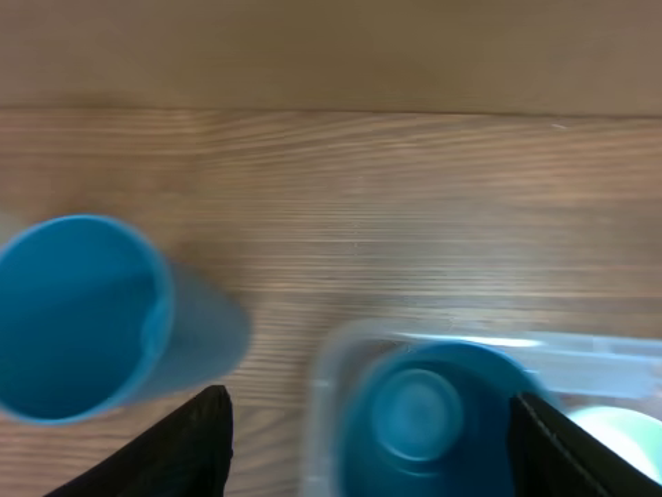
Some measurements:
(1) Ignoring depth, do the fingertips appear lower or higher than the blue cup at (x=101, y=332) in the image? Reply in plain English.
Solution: In the image, the fingertips appear lower than the blue cup at (x=101, y=332).
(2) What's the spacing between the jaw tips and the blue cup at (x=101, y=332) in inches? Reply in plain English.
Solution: Straight-line range from the fingertips to the blue cup at (x=101, y=332): 9.4 inches.
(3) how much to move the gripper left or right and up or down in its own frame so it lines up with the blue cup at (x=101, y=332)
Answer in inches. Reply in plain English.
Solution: To center the blue cup at (x=101, y=332) on the tool axis, the gripper moves 6.5 inches left and 3.6 inches down.
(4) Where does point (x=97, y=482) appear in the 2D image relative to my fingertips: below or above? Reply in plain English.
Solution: In the 2D image, point (x=97, y=482) is below the fingertips.
